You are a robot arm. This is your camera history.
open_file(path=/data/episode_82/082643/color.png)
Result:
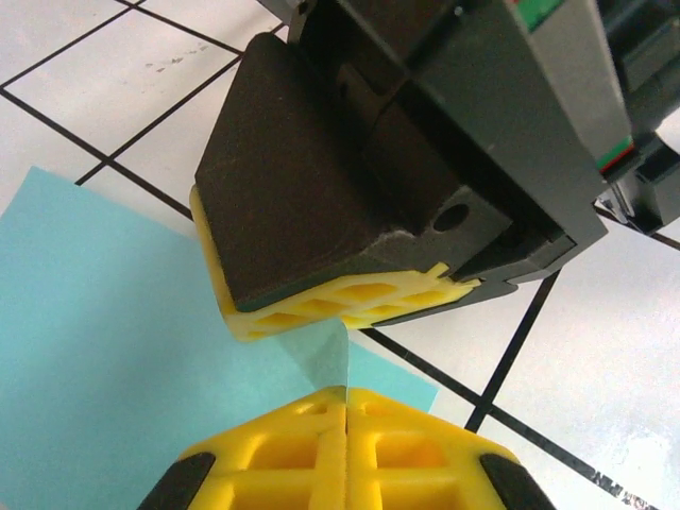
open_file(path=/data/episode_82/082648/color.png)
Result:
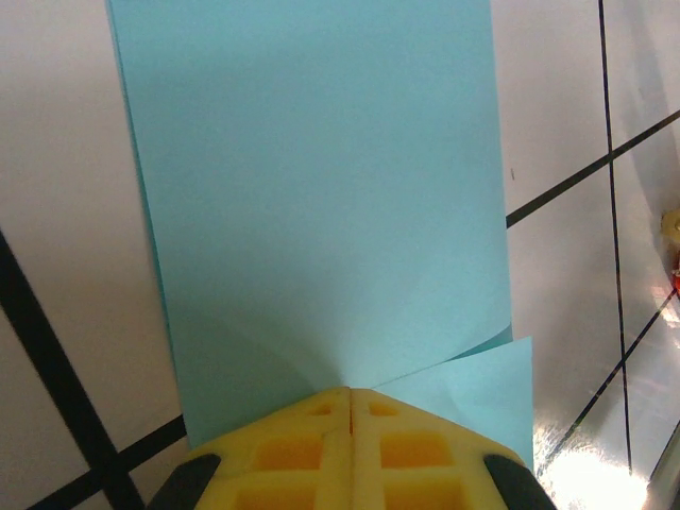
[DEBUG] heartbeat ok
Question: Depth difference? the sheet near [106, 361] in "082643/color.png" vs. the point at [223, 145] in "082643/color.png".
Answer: approximately 2.5 inches

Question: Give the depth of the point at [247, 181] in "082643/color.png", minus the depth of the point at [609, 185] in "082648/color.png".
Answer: -3.8 inches

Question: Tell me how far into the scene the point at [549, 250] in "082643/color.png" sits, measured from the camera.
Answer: approximately 3.0 inches

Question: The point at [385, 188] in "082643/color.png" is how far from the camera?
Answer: approximately 2.6 inches

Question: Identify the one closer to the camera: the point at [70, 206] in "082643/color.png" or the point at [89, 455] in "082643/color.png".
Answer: the point at [89, 455] in "082643/color.png"

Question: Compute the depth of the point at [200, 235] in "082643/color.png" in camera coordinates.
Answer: approximately 3.5 inches

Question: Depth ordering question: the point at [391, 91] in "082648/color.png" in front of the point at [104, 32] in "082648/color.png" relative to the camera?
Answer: no

